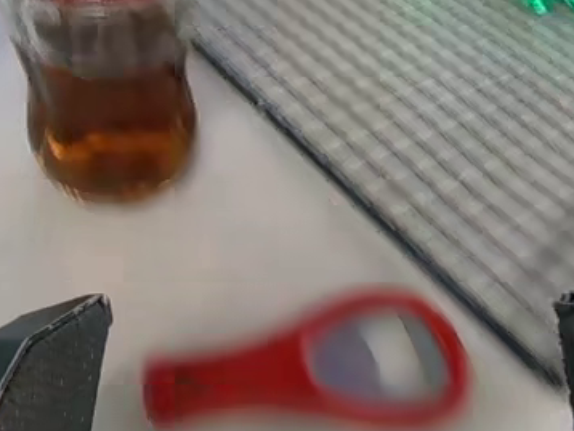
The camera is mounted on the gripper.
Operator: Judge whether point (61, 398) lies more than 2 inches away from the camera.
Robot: Yep
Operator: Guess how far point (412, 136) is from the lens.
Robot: 9.8 inches
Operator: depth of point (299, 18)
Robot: 11.7 inches
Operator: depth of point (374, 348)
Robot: 7.0 inches
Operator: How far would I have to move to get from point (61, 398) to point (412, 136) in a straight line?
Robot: 7.6 inches
